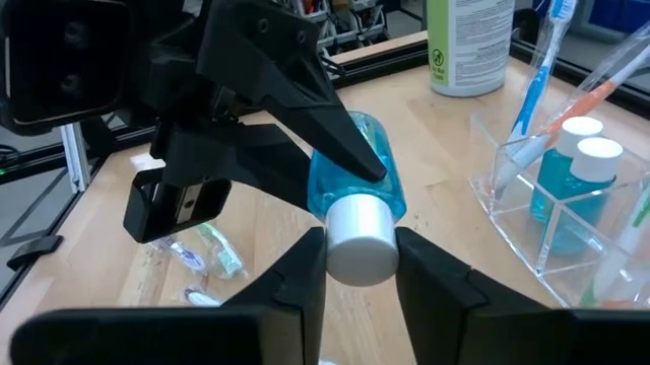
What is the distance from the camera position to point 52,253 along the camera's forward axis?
0.399m

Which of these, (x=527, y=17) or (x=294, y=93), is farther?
(x=527, y=17)

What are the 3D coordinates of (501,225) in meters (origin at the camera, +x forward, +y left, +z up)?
(0.289, -0.155, -0.037)

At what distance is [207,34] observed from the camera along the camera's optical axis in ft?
0.360

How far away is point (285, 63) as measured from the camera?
13.3 centimetres

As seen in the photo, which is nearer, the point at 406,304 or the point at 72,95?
the point at 406,304

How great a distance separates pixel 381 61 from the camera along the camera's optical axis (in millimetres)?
610

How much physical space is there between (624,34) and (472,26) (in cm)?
276.9

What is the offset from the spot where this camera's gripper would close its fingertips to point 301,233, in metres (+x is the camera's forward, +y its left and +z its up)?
(0.227, 0.036, -0.032)

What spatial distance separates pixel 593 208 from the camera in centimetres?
20.6

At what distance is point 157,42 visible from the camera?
12.4 centimetres

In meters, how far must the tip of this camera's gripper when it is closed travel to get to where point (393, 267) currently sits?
0.016

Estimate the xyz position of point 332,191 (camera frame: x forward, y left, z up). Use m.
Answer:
(0.115, -0.002, -0.003)

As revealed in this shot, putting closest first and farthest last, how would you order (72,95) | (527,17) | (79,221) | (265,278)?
(265,278) → (72,95) → (79,221) → (527,17)

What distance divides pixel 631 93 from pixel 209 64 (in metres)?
0.459

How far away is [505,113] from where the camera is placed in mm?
422

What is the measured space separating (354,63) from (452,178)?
1.160 feet

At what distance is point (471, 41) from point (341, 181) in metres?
0.398

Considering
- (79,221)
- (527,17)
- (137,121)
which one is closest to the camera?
(137,121)

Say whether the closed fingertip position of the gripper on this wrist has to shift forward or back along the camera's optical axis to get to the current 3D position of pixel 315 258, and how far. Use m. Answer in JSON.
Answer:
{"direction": "back", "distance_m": 0.029}

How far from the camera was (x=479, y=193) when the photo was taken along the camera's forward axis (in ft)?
1.065

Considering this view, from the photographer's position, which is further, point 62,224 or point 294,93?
point 62,224

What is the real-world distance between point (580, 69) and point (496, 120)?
5.49 inches

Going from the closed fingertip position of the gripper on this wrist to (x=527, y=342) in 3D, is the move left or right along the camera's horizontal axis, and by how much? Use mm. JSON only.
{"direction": "right", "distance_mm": 16}

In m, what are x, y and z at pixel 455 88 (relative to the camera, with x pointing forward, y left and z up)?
(0.466, -0.185, 0.136)

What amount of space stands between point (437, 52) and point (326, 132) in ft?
1.346

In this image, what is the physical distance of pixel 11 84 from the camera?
0.316 ft
